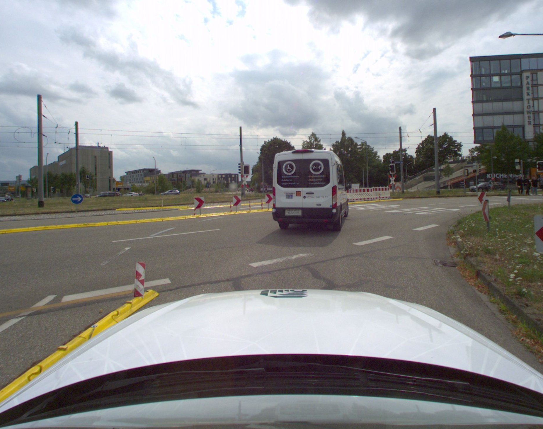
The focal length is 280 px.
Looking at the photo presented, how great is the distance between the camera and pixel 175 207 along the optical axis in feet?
58.5

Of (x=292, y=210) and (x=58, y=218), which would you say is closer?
(x=292, y=210)

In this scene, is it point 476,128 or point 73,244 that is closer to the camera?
point 73,244

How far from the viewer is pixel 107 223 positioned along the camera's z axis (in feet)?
37.4

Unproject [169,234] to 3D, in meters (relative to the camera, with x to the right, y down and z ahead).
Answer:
(-3.00, 0.56, 8.63)

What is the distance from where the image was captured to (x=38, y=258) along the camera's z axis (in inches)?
246

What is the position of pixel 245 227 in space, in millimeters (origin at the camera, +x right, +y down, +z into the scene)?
(-862, 408, 9768)

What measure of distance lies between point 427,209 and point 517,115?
6676 cm

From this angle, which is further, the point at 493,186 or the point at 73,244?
the point at 493,186

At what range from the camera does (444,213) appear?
504 inches

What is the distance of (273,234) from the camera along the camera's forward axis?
851 cm

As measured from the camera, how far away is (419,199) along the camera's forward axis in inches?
892

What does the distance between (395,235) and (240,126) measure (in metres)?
29.8

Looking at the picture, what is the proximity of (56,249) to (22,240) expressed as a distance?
2.41 m

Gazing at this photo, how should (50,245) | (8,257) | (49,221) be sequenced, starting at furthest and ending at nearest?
1. (49,221)
2. (50,245)
3. (8,257)

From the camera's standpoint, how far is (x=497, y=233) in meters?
6.05

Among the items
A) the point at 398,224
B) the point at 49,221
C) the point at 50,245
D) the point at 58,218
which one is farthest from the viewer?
the point at 58,218

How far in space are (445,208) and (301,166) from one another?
38.4 feet

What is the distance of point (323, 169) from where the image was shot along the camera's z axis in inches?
314

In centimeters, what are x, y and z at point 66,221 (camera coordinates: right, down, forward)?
(-871, 26, 1249)

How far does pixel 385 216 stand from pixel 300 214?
5.85 m

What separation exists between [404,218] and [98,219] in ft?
43.7

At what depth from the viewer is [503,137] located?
4645 centimetres
